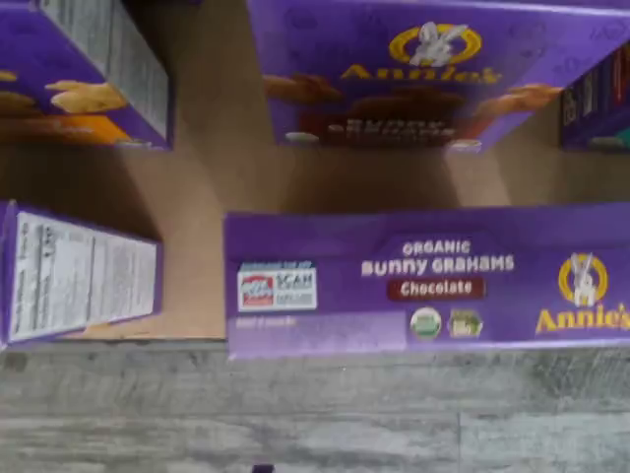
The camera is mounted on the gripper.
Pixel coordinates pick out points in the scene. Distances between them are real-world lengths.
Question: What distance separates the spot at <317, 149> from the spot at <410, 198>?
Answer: They're about 7.0 cm apart.

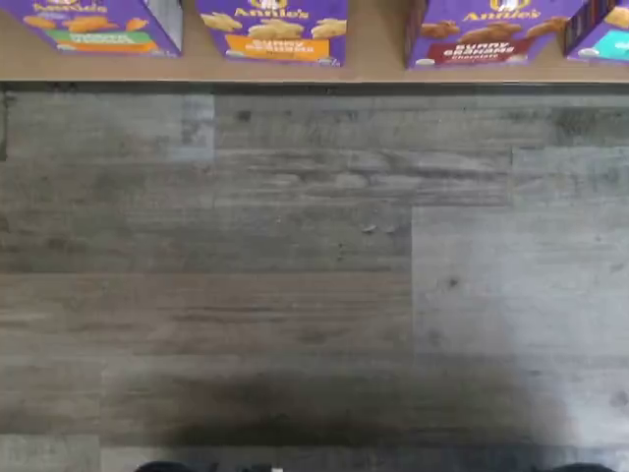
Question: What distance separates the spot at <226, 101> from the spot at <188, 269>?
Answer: They're about 21.8 cm apart.

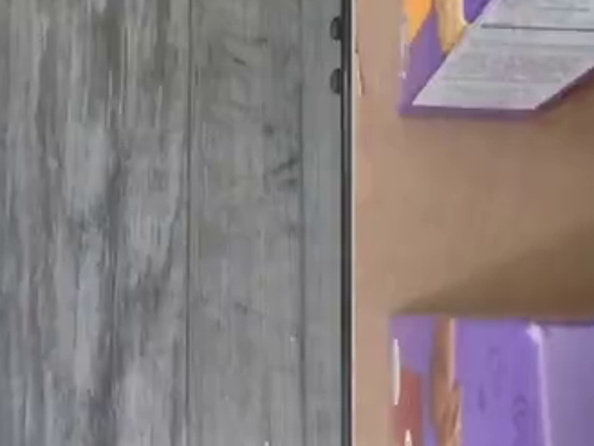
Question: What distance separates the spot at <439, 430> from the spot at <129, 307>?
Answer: They're about 20.4 cm apart.

